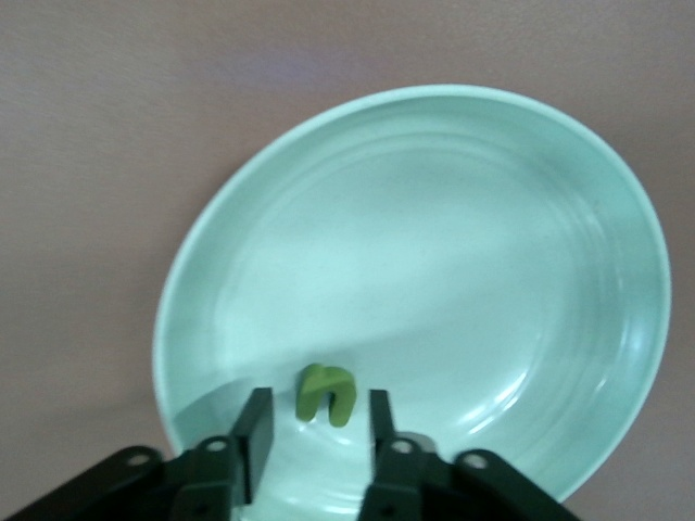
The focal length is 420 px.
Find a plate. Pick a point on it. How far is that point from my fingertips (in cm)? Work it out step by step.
Where the fingertips would meet: at (322, 415), depth ≈ 16.4 cm
Plate: at (456, 240), depth ≈ 16.7 cm
Ahead = object depth - fingertip depth = 16.7 - 16.4 = 0.3 cm
Right of the fingertips ≈ 5.3 cm
Down from the fingertips ≈ -6.8 cm
Total distance = √(ahead² + right² + down²) = √(0.3² + 5.3² + (-6.8)²) = 8.6 cm
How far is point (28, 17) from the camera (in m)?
0.132
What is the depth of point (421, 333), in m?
0.177
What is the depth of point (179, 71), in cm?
14.2
